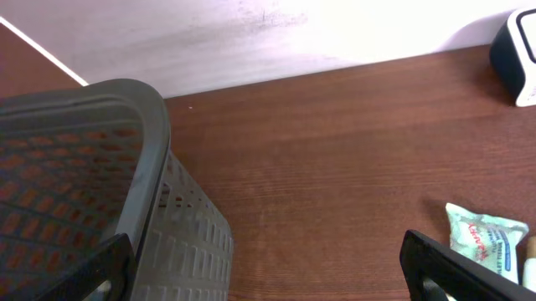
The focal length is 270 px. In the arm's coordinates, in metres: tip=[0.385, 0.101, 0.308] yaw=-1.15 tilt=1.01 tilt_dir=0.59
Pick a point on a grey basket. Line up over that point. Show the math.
Grey basket: pixel (90, 166)
Going straight down, the gripper lands at: (328, 294)
Offset right in the picture ≈ -0.257 m
Offset up in the picture ≈ 0.127 m
Picture right, in the arm's axes = (cos(yaw), sin(yaw)) = (cos(-1.15), sin(-1.15)) = (0.408, -0.913)
Picture up, in the arm's axes = (-sin(yaw), cos(yaw)) = (0.913, 0.408)
Move = offset right * picture right + offset up * picture up = -0.257 * (0.408, -0.913) + 0.127 * (0.913, 0.408) = (0.011, 0.286) m
Target = tip + move = (0.385, 0.101) + (0.011, 0.286) = (0.396, 0.387) m
Length of the move = sqrt(0.011^2 + 0.286^2) = 0.286 m
Lined up before the move (within 0.02 m)? 0.286 >= 0.02, so no
